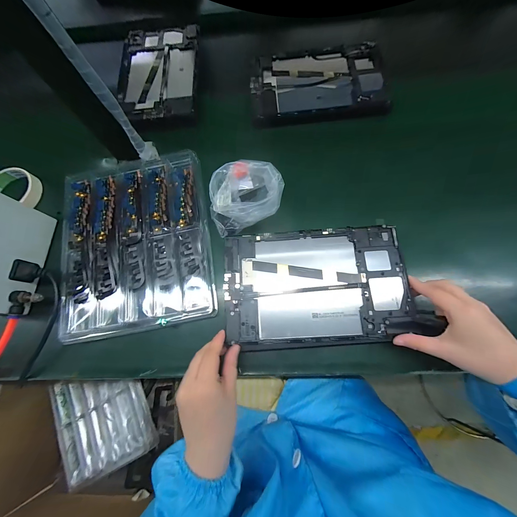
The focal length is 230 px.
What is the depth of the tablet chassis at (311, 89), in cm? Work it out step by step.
Endpoints: (250, 93), (384, 76)
Actual span: about 24.4 cm
Span in pixels = sqrt((384 - 250)^2 + (93 - 76)^2) = 135 px
Depth = focal length * actual span / span in pixels = 230 * 24.4 / 135 = 41.6 cm
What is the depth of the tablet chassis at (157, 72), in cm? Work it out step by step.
Endpoints: (157, 31), (157, 119)
Actual span: about 17.2 cm
Span in pixels = 119 - 31 = 88 px
Depth = focal length * actual span / span in pixels = 230 * 17.2 / 88 = 45.0 cm
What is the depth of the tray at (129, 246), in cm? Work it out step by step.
Endpoints: (138, 160), (137, 332)
Actual span: about 26.9 cm
Span in pixels = sqrt((138 - 137)^2 + (332 - 160)^2) = 172 px
Depth = focal length * actual span / span in pixels = 230 * 26.9 / 172 = 36.0 cm
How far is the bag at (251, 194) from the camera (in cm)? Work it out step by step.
Endpoints: (239, 160), (239, 232)
Actual span: about 10.7 cm
Span in pixels = 232 - 160 = 72 px
Depth = focal length * actual span / span in pixels = 230 * 10.7 / 72 = 34.2 cm
